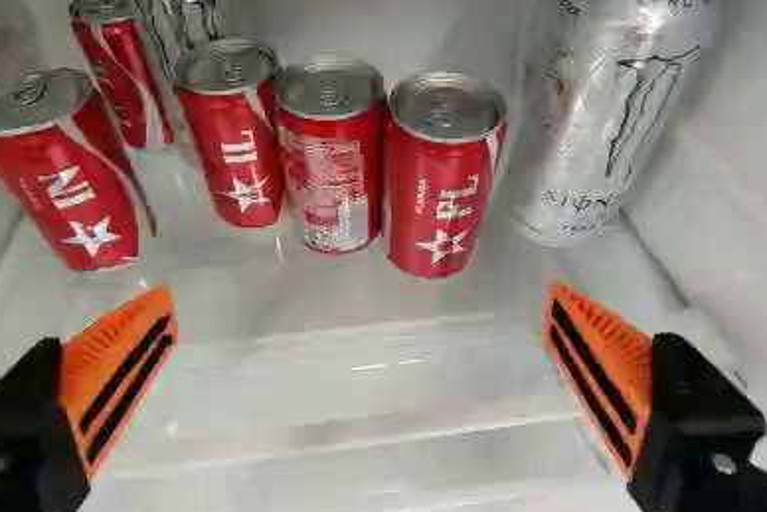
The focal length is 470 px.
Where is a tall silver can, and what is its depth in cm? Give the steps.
Pixel: (617, 95)
Edges: (548, 65), (665, 124)
Size in the image = √((665 − 548)² + (124 − 65)²) = 131 px
True size ≈ 5.9 cm
Distance = focal length × true size ÷ size in the image = 470 × 5.9 ÷ 131 = 21.2 cm
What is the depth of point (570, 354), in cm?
15.8
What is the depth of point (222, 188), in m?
0.271
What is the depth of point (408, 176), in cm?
22.7
